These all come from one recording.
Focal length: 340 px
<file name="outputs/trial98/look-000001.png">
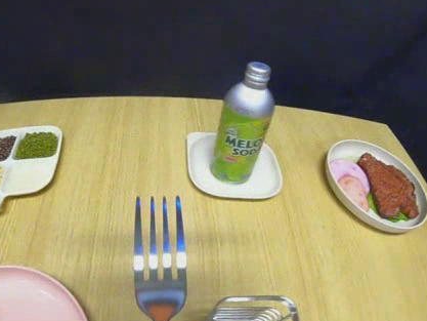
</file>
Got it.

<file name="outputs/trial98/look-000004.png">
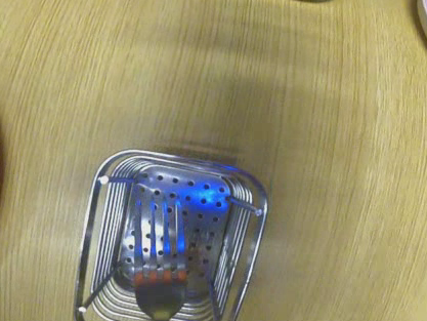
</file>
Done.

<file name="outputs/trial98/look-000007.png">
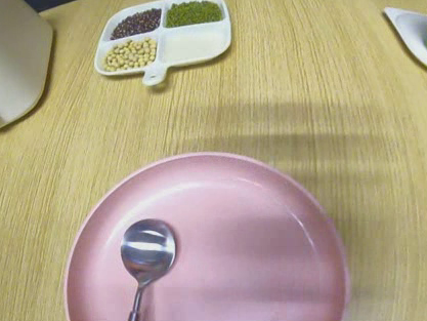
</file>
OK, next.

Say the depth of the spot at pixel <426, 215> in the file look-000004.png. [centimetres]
24.4 cm
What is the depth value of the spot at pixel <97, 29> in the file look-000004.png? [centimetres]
24.8 cm
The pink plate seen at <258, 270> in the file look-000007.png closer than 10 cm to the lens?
No
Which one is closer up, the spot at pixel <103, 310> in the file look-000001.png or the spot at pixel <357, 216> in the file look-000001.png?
The spot at pixel <103, 310> in the file look-000001.png
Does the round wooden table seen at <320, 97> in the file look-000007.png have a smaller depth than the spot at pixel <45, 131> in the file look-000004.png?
No
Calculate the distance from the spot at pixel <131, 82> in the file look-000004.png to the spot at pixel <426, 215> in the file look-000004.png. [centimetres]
26.6 cm
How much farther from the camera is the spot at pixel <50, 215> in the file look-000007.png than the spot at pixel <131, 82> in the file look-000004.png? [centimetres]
5.0 cm
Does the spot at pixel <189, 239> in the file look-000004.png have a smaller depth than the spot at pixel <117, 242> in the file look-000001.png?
Yes
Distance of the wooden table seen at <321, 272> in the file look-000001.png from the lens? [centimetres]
38.3 cm
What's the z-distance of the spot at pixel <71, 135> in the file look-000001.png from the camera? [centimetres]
53.0 cm
